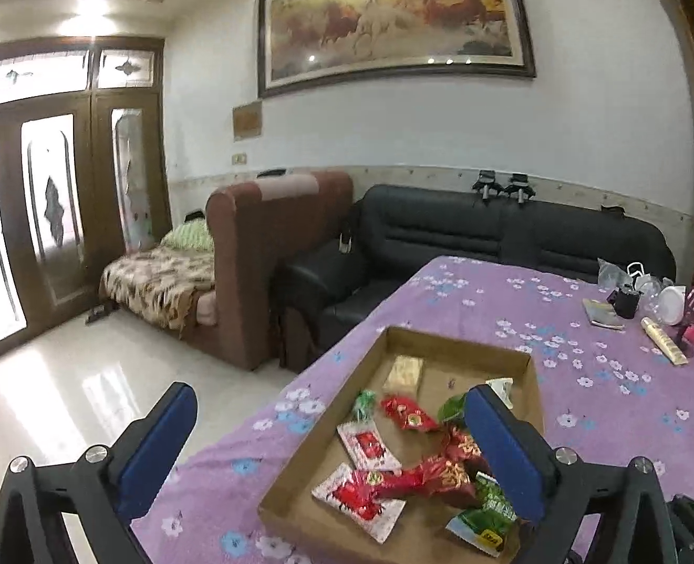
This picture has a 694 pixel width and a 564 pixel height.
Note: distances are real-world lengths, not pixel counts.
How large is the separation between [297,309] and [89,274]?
2.20m

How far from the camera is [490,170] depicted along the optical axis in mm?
1600

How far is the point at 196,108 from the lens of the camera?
2.43m

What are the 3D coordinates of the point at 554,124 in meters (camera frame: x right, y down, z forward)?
(1.137, -0.862, 1.335)

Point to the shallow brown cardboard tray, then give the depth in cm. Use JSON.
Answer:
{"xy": [314, 455], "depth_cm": 25.8}

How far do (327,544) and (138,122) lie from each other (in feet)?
11.28

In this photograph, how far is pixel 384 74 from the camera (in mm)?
1661

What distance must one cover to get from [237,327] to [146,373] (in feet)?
2.24

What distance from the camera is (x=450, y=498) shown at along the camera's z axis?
0.646 feet

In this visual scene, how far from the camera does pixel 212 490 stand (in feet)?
0.71

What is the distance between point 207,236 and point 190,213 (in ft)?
1.99

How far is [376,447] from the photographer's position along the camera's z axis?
0.26m

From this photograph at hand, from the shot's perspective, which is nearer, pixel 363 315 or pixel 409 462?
pixel 409 462

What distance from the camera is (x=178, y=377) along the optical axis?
1501 millimetres

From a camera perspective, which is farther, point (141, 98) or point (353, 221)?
point (141, 98)

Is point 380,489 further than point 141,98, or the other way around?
point 141,98

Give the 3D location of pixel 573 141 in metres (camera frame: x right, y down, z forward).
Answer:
(1.243, -0.773, 1.312)

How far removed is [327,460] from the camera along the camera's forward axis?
263 mm
